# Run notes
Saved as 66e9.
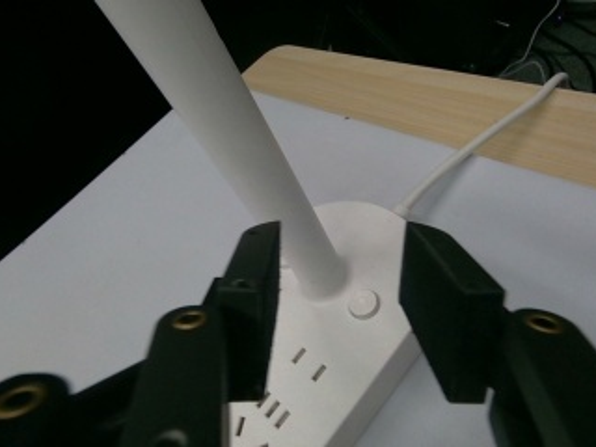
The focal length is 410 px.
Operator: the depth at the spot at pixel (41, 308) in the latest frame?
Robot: Looks like 320 mm.
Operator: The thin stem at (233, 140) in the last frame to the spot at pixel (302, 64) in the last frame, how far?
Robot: Roughly 340 mm.
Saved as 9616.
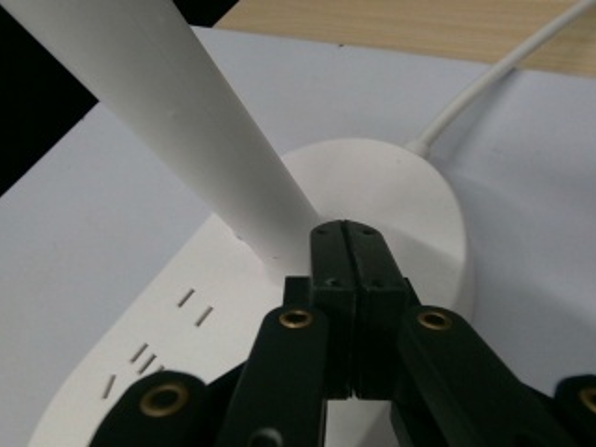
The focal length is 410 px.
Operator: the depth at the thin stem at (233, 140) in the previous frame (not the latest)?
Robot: Depth: 123 mm.
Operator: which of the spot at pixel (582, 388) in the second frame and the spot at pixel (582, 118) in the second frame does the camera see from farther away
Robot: Probably the spot at pixel (582, 118) in the second frame.
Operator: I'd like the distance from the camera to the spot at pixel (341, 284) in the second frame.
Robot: Looks like 73 mm.
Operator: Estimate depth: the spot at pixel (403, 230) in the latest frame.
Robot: Roughly 122 mm.
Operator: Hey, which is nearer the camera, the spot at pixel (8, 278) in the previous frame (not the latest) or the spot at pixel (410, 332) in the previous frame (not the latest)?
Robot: Going with the spot at pixel (410, 332) in the previous frame (not the latest).
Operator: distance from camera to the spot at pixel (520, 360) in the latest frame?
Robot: Estimated at 117 mm.
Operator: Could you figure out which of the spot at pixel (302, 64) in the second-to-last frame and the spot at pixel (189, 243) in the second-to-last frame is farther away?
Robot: The spot at pixel (302, 64) in the second-to-last frame, it's more distant.
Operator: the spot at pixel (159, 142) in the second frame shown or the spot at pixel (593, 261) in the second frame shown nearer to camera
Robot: The spot at pixel (159, 142) in the second frame shown is the nearer one.
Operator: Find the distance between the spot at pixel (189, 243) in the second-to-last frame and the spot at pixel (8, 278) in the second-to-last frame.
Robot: Best guess: 192 mm.
